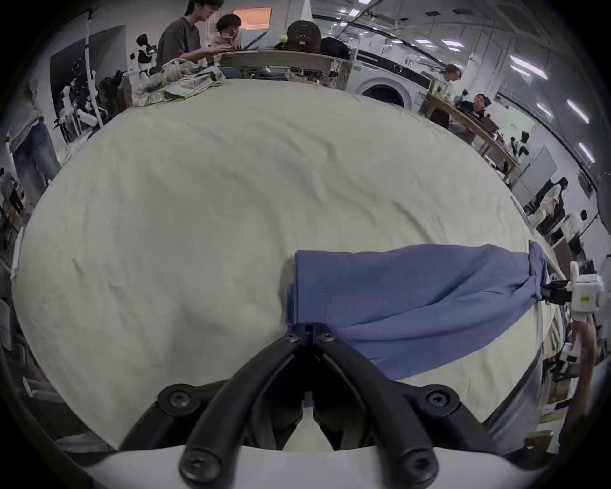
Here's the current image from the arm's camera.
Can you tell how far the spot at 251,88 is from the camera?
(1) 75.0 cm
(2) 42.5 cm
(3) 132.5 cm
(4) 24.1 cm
2
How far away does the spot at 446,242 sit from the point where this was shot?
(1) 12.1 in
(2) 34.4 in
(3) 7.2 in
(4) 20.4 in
3
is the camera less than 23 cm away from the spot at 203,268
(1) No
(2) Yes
2
